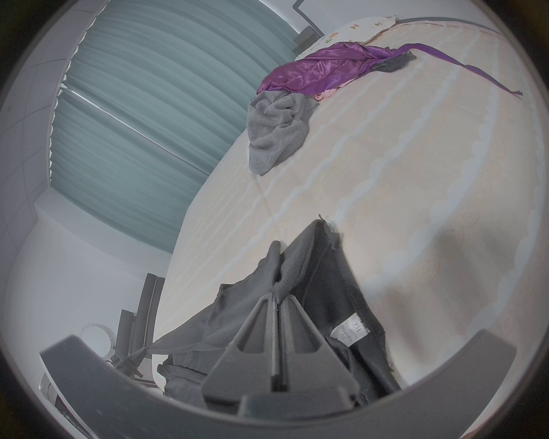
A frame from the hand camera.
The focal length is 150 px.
- Which of the spot at pixel <249, 99> and the spot at pixel <284, 218> is at the greater distance from the camera?
- The spot at pixel <249, 99>
- The spot at pixel <300, 261> or the spot at pixel <333, 95>: which one is farther away from the camera?
- The spot at pixel <333, 95>
- Would the spot at pixel <143, 179> be more than 20 in from the camera in this shot? True or false?
- True
- Which object lies further away from the lens, the spot at pixel <384, 148> or the spot at pixel <155, 160>?
- The spot at pixel <155, 160>
